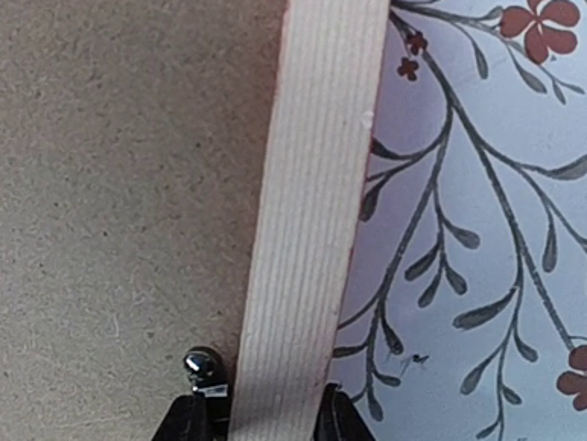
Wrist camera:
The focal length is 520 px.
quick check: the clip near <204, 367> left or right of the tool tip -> Looks like left.
